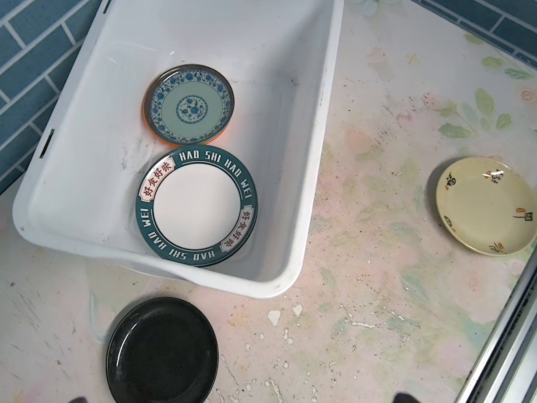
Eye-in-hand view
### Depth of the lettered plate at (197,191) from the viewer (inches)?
18.4 in, roughly.

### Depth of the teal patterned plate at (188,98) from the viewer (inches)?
20.0 in, roughly.

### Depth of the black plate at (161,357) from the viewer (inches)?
16.4 in, roughly.

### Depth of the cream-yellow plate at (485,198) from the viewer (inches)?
18.9 in, roughly.

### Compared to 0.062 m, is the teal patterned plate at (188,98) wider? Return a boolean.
true

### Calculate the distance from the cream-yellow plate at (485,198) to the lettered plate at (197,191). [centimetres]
Just about 45.3 cm.

